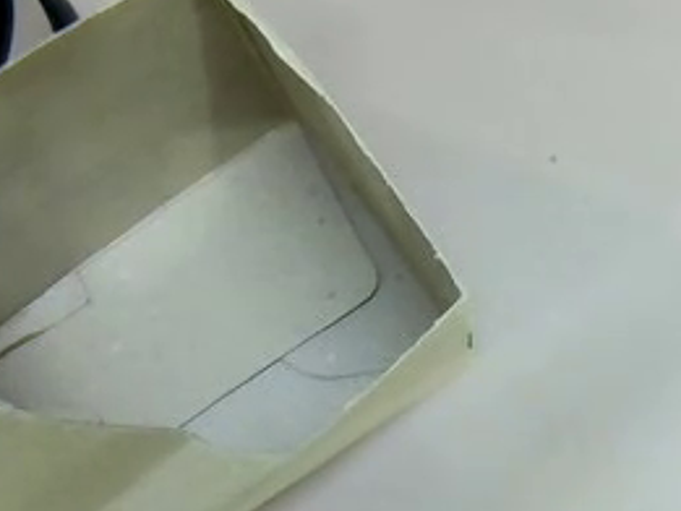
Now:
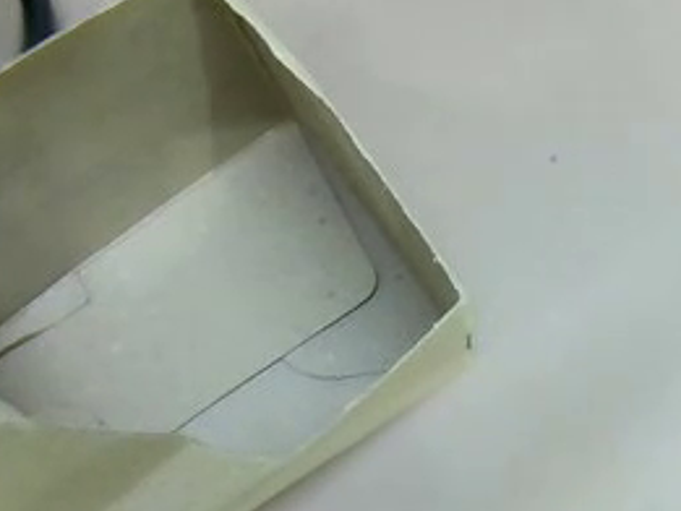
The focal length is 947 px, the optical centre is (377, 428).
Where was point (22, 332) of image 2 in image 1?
[23, 332]
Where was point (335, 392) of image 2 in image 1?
[335, 391]
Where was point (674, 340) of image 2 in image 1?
[674, 339]
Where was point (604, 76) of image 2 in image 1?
[603, 76]
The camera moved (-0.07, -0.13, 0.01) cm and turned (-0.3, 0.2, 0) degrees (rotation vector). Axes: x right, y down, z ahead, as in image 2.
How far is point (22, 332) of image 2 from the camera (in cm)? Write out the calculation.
Match in image 1: (23, 332)
Lens distortion: too large to triangulate
Estimated depth ≈ 25.5 cm
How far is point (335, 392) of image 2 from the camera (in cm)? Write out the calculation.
Match in image 1: (335, 391)
Lens distortion: small
With the camera's turn undone = (335, 391) rotated by (0.3, -0.2, 0) degrees = (332, 386)
Shift in y = 386 − 392 = -6 px, too small to triangulate
Estimated depth ≈ 24.2 cm
